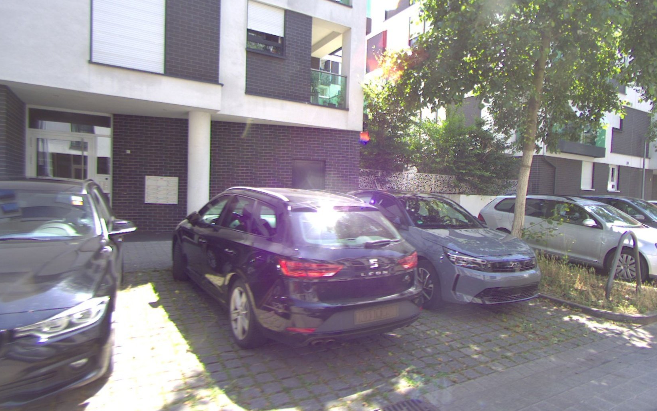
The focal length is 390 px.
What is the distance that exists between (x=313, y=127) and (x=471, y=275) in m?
7.75

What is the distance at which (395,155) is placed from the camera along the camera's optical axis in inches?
587

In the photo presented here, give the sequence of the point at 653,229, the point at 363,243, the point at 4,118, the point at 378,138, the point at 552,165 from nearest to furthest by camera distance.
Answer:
the point at 363,243, the point at 653,229, the point at 4,118, the point at 378,138, the point at 552,165

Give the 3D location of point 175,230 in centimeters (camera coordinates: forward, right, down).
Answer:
(1084, -412, 66)

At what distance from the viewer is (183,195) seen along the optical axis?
431 inches

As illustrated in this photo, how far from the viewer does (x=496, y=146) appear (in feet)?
49.5

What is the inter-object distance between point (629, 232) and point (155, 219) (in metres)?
10.5

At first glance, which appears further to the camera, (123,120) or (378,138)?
(378,138)

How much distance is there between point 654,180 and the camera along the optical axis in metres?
24.2

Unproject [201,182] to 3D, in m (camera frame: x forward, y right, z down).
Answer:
(9.82, -3.10, -0.54)

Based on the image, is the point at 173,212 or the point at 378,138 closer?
the point at 173,212

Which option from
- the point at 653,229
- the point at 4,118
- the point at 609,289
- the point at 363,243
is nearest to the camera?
the point at 363,243

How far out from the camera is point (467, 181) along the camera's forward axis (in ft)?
47.8

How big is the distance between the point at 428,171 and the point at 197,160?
7.68 meters

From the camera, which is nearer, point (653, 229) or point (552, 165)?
point (653, 229)

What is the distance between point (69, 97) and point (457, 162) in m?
11.6

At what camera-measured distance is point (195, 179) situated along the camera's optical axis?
9715mm

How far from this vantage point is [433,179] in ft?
47.6

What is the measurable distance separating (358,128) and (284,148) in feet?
7.49

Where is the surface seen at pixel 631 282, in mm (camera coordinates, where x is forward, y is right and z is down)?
(6197, 4908, 1196)

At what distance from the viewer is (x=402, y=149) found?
42.5ft

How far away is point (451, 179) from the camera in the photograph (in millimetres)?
13786

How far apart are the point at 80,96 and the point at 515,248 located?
356 inches
